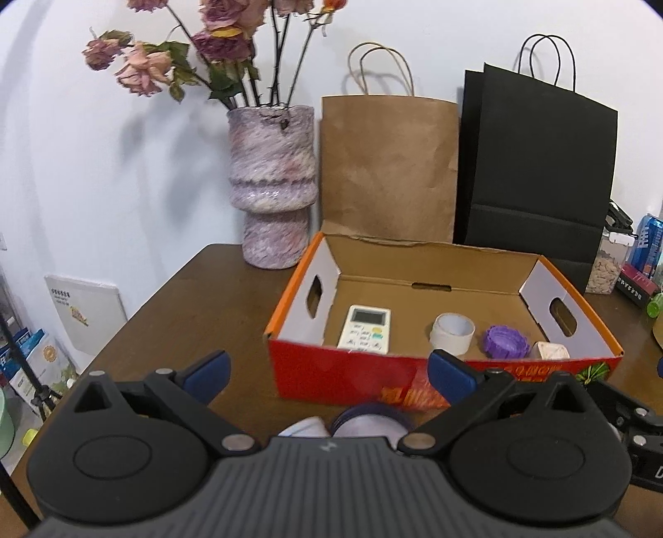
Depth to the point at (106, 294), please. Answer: It's roughly 71 centimetres from the lens.
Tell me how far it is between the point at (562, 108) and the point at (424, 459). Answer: Approximately 49 centimetres.
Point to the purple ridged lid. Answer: (506, 341)
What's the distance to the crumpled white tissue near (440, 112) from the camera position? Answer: I don't see any crumpled white tissue in this image.
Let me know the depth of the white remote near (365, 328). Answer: Roughly 32 centimetres.
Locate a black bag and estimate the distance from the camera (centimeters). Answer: (534, 165), 35 centimetres
